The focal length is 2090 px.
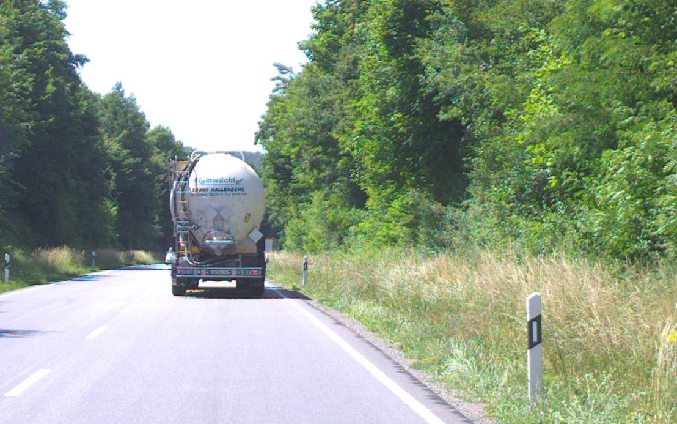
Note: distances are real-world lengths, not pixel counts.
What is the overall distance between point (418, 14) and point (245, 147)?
9.22m

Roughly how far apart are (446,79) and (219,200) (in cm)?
730

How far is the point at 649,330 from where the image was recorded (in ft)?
63.3

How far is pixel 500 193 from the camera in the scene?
55.7 metres

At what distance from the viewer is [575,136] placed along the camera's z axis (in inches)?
1642

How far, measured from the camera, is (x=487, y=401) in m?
20.5

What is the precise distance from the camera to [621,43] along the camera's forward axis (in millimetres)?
34989

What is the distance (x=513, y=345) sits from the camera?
1034 inches

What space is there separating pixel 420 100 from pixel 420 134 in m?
3.13

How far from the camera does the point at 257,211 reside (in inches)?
2124

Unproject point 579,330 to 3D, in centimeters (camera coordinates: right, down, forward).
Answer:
(244, 119, 2127)

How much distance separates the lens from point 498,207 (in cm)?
5525

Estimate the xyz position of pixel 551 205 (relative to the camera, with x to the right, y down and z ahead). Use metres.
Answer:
(4.88, -0.13, 48.24)

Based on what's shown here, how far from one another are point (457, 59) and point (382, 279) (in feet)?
39.9

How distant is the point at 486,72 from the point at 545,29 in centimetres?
875

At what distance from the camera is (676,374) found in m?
16.1

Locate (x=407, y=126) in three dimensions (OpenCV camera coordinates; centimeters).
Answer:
(213, -262, 6520)
